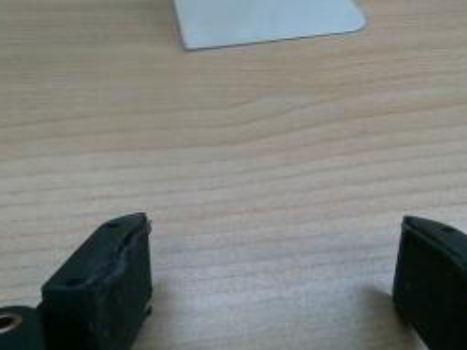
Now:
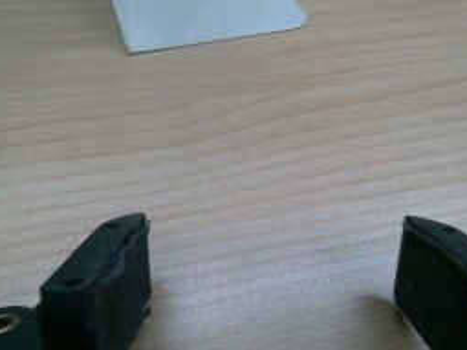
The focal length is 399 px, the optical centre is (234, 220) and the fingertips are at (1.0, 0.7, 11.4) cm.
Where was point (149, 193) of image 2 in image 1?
[200, 189]
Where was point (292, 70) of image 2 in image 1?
[348, 73]
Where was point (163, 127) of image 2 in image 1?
[217, 124]
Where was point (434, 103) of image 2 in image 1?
out of view
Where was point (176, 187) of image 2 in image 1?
[228, 185]
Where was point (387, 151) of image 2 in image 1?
[444, 161]
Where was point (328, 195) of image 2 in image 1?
[381, 202]
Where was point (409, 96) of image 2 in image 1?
out of view
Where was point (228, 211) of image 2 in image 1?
[278, 212]
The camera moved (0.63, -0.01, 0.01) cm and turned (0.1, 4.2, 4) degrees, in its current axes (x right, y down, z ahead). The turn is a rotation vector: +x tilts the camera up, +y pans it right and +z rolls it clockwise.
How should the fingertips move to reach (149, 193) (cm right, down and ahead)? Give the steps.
In image 1: (200, 189)
Lens distortion: small
With the camera's turn undone = (200, 189) rotated by (-0.1, -4.2, -4) degrees = (168, 193)
Shift in x = 168 − 149 = 19 px
Pixels from centre = 168 − 234 = -66 px
Depth = (focal length × move right − pixels from centre × move ahead) / shift = (399 × 0.63 − (-66) × 0.01) / 19 = (251.37 − (-0.66)) / 19 = 252.03 / 19 = 13.3 cm
Right of the camera = (x − centre x) × depth / focal length = (149 − 234) × 13.3 / 399 = -2.8 cm
Down from the camera = (y − centre y) × depth / focal length = (193 − 220) × 13.3 / 399 = -0.9 cm
Offset = (right, down, depth) − fingertips = (-2.8, -0.9, 13.3) − (1.0, 0.7, 11.4) = (-3.8, -1.6, 1.9) cm
Between the fingers? no
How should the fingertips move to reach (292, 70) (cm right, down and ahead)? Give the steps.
In image 1: (348, 73)
Lens distortion: small
With the camera's turn undone = (348, 73) rotated by (-0.1, -4.2, -4) degrees = (307, 70)
Shift in x = 307 − 292 = 15 px
Pixels from centre = 307 − 234 = 73 px
Depth = (focal length × move right − pixels from centre × move ahead) / shift = (399 × 0.63 − 73 × 0.01) / 15 = (251.37 − 0.73) / 15 = 250.64 / 15 = 16.7 cm
Right of the camera = (x − centre x) × depth / focal length = (292 − 234) × 16.7 / 399 = 2.4 cm
Down from the camera = (y − centre y) × depth / focal length = (70 − 220) × 16.7 / 399 = -6.3 cm
Offset = (right, down, depth) − fingertips = (2.4, -6.3, 16.7) − (1.0, 0.7, 11.4) = (1.4, -7.0, 5.3) cm
Between the fingers? no
